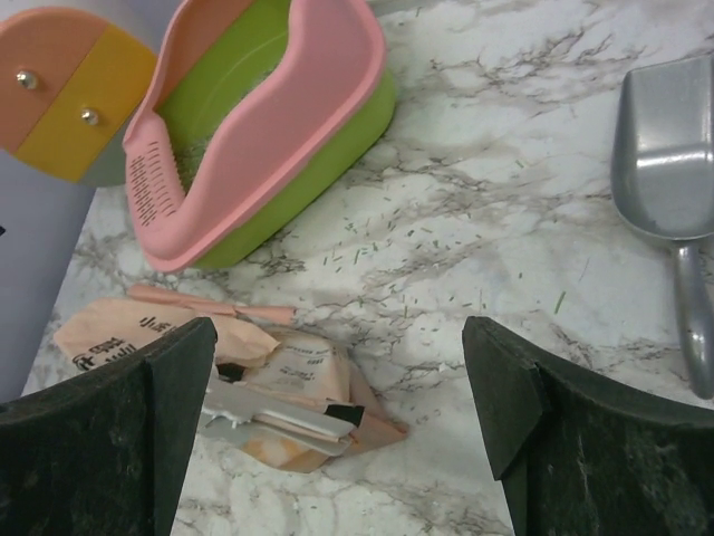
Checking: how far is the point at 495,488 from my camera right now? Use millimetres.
326mm.
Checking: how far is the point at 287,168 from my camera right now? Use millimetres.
416mm.
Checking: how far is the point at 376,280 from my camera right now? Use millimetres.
431mm.
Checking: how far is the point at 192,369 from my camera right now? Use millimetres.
126mm.
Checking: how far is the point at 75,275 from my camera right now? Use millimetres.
758mm.
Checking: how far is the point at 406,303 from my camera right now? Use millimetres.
407mm.
